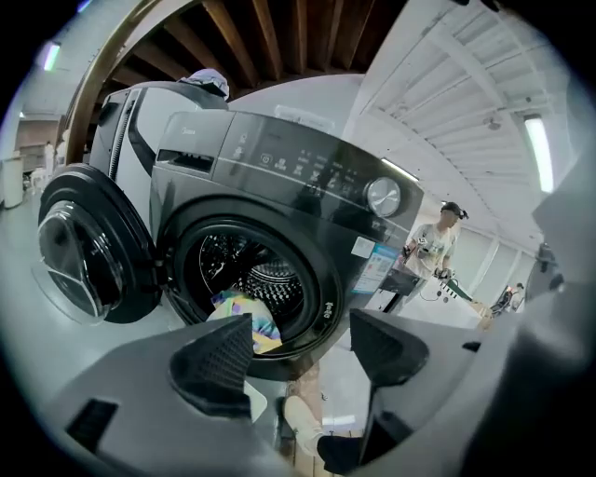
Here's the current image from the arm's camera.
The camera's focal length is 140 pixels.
> From this vantage point, how far off is the dark washing machine near x=307, y=176 in centimetres? Spell it out.
Twenty-one centimetres.
> Estimate how far from the lens pixel x=267, y=266 is. In centimetres, please. Spell it out.
Eighty centimetres.
> Estimate depth: pixel x=251, y=279. In centimetres, please. Spell it out.
Seventy-four centimetres.
> Give an estimate of the distance between the dark washing machine near x=307, y=176 and pixel x=228, y=186. In centimetres, please. Spell it out.
Thirteen centimetres.
> Estimate how far from the lens pixel x=378, y=183 is. In centimetres, please. Spell it out.
Twenty centimetres.
